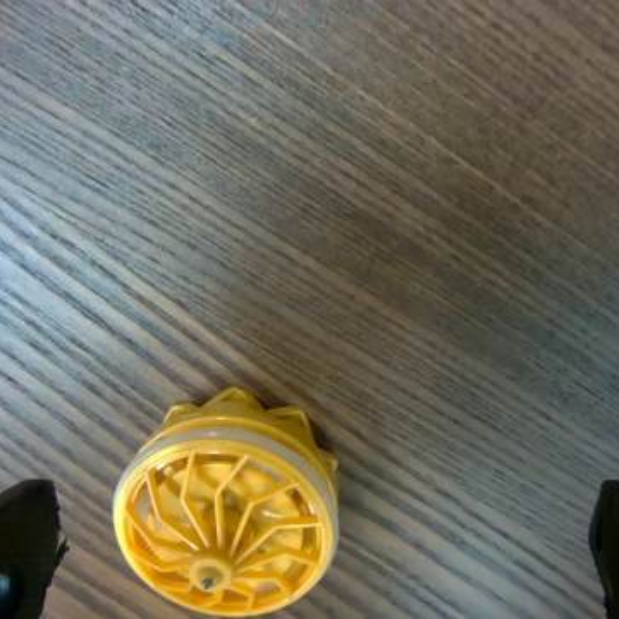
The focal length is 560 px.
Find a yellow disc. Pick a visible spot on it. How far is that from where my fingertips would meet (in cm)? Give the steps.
Where the fingertips would meet: pixel (322, 508), depth ≈ 9.5 cm
Yellow disc: pixel (226, 499), depth ≈ 12.2 cm
Ahead = object depth − fingertip depth = 12.2 − 9.5 = 2.7 cm
Right of the fingertips ≈ -2.1 cm
Down from the fingertips ≈ 0.7 cm
Distance = √(ahead² + right² + down²) = √(2.7² + (-2.1)² + 0.7²) = 3.5 cm
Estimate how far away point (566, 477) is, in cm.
14.2
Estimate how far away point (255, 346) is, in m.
0.135
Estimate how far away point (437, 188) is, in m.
0.120
